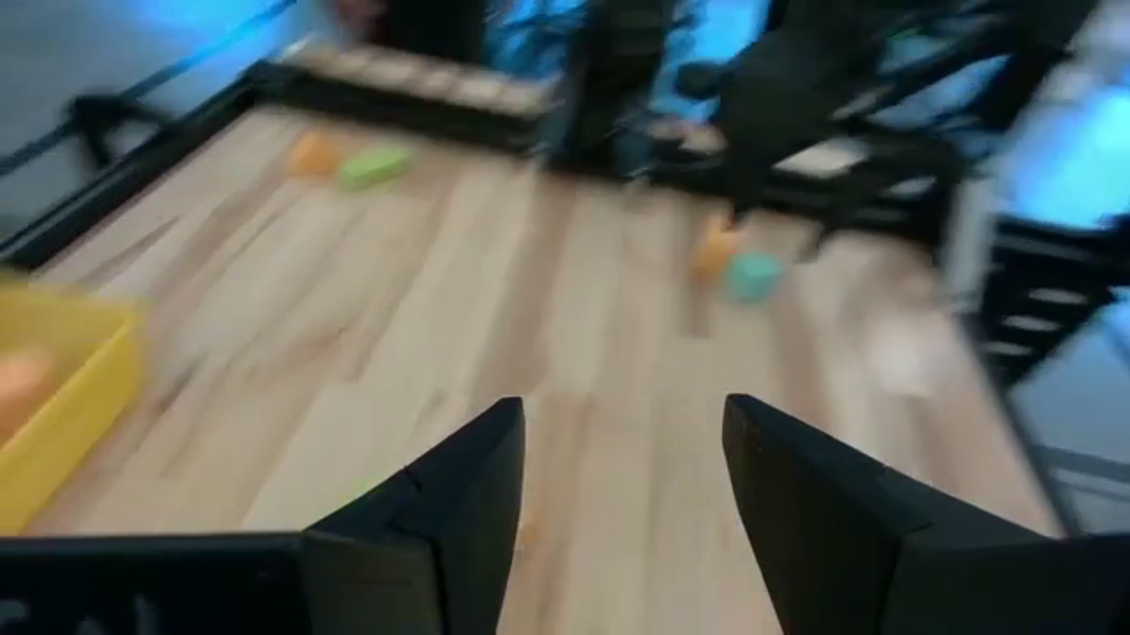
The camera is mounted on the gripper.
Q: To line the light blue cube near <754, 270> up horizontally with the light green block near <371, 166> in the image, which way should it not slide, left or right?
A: right
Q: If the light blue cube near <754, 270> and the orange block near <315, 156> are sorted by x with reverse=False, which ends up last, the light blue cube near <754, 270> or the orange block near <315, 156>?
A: the light blue cube
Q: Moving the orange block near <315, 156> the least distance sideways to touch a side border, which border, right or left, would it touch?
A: left
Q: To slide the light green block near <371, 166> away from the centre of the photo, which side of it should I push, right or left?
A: right
